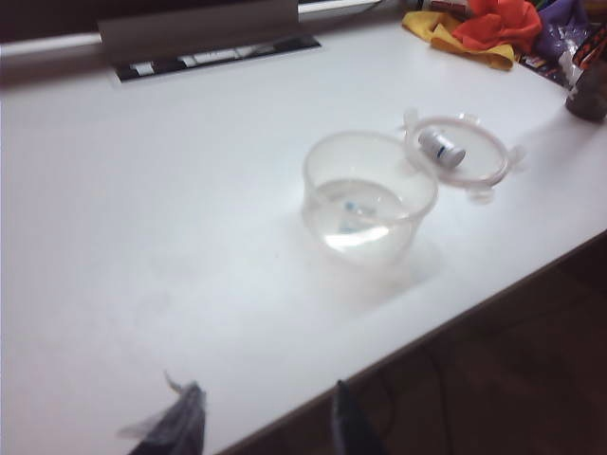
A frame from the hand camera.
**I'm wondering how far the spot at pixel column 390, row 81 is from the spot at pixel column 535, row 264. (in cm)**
The distance is about 41.6 cm.

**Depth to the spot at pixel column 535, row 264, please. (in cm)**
It's 51.7 cm away.

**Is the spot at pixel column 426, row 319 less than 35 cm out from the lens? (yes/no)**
No

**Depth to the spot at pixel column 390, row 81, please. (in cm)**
Somewhere near 76.9 cm.

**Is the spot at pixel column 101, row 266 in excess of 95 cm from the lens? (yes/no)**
No

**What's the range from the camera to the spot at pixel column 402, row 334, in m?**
The camera is 0.434 m from the spot at pixel column 402, row 334.

